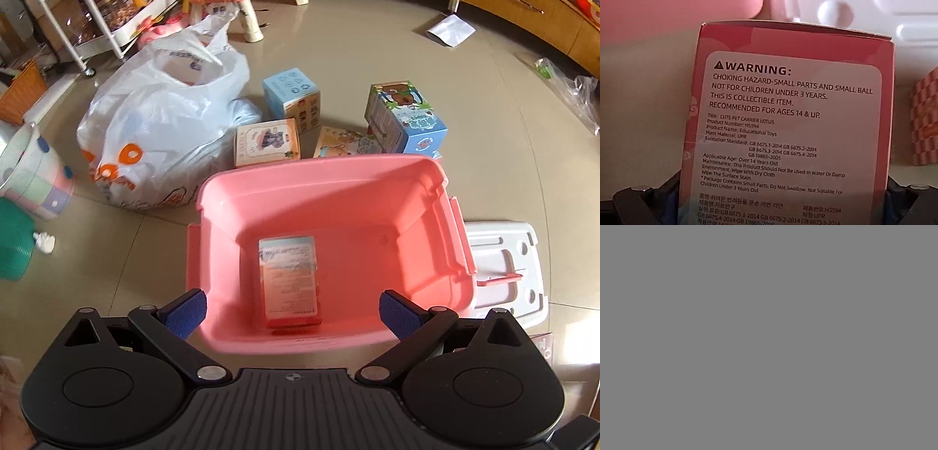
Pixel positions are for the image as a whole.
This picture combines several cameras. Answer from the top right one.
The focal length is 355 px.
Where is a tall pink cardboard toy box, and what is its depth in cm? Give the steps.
Pixel: (792, 136)
Edge pixels: (684, 143), (888, 163)
Size in the image = √((888 − 684)² + (163 − 143)²) = 205 px
Real size ≈ 6.3 cm
Distance from the camera = focal length × real size ÷ size in the image = 355 × 6.3 ÷ 205 = 10.9 cm
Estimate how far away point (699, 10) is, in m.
0.250
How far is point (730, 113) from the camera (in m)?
0.106
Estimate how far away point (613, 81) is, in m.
0.279
